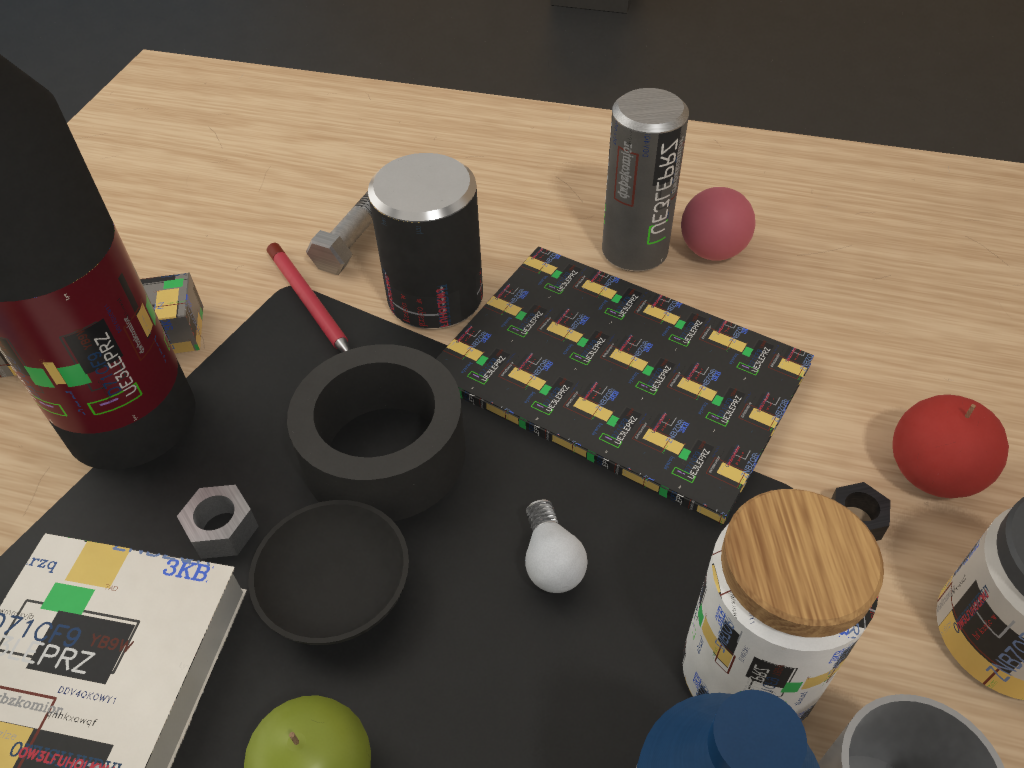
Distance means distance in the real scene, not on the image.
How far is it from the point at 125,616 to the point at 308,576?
0.330 feet

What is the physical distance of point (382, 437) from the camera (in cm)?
59.3

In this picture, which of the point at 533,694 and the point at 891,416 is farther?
the point at 891,416

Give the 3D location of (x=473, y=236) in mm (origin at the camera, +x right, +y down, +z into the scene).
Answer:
(-27, -103, 614)

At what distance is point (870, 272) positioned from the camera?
2.259 ft

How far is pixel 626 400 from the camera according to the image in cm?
59.7

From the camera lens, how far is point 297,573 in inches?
20.60

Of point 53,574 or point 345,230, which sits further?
point 345,230

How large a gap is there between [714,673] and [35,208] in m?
0.406

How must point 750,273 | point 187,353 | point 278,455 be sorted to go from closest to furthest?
point 278,455 < point 187,353 < point 750,273

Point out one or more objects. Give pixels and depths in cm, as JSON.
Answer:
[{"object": "bowl", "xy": [329, 572], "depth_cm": 52.4}, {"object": "ball", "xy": [718, 223], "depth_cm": 65.9}]

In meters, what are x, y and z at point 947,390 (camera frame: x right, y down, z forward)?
(0.303, 0.005, 0.610)

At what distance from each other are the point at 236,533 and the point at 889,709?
1.201ft

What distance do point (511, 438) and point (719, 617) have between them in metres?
0.225

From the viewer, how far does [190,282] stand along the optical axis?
2.132 feet

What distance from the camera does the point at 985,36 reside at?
7.250 feet

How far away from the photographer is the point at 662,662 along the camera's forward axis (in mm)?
488

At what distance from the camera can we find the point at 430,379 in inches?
22.14
